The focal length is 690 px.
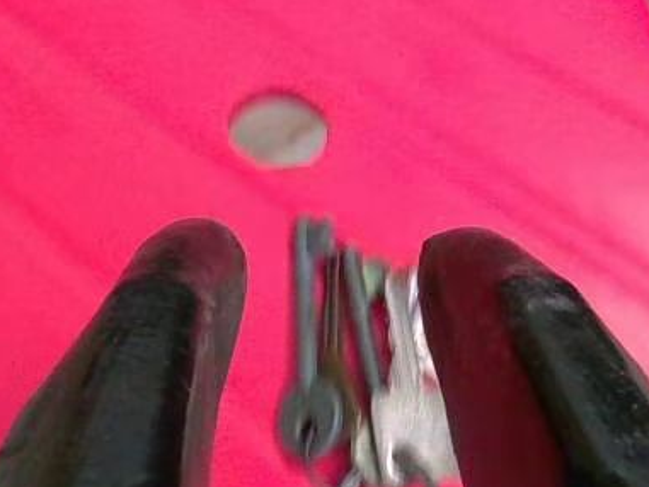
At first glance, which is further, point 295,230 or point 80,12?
point 80,12

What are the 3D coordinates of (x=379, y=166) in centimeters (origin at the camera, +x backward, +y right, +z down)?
(-21.8, 1.7, -2.5)

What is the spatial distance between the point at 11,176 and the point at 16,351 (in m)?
0.06

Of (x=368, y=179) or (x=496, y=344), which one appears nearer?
(x=496, y=344)

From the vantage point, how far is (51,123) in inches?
8.85

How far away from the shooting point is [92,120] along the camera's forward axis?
22.5cm

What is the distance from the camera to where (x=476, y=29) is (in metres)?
0.23

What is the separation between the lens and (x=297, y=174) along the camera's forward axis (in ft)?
0.71

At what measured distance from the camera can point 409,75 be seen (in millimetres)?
229

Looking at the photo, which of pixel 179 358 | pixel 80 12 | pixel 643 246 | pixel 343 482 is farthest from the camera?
pixel 80 12

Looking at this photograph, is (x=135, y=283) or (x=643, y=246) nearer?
(x=135, y=283)

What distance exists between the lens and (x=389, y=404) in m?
0.18

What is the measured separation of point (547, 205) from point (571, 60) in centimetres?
5.4

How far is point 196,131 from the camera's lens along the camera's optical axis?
22.4cm

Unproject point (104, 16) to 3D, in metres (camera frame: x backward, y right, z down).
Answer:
(-0.242, -0.080, -0.082)

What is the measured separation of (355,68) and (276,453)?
0.13 metres

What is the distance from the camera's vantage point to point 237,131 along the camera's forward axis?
0.752 ft

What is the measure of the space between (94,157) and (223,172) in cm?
4.3

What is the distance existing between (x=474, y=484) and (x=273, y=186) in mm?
148

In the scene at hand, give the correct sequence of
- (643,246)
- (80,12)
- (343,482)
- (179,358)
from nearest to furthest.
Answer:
(179,358) < (343,482) < (643,246) < (80,12)

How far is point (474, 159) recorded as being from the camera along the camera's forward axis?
0.715ft

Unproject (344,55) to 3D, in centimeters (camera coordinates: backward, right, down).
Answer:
(-23.4, 0.6, -6.5)

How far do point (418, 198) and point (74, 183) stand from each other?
0.11 metres
